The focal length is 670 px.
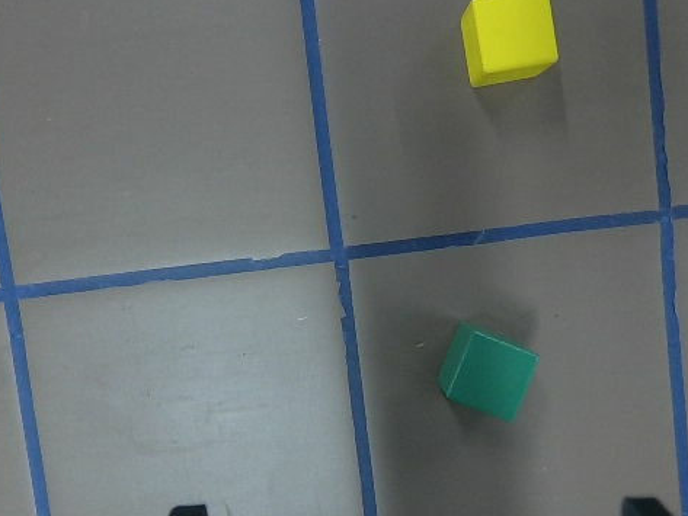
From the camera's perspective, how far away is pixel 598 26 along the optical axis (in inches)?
18.96

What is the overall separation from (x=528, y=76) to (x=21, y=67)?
353mm

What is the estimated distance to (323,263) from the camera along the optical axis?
0.488 m

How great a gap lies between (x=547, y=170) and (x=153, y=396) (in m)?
0.329

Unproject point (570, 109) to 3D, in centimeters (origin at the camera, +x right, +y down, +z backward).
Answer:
(16.3, -10.7, -48.4)

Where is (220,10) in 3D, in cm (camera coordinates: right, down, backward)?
(-8.6, -17.3, -47.7)

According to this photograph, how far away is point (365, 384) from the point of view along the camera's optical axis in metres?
0.493

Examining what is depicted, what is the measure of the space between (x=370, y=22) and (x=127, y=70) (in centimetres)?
17.4

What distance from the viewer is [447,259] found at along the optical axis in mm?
489

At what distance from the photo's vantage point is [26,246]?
485 millimetres

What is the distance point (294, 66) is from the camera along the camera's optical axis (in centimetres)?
48.0

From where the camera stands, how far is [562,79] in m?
0.483

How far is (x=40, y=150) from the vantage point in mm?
481

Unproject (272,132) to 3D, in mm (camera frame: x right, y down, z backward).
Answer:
(-50, -89, -482)

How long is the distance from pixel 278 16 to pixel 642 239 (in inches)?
12.07

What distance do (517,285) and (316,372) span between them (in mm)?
160

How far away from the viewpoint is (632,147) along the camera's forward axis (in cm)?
48.6

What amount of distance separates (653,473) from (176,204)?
406mm
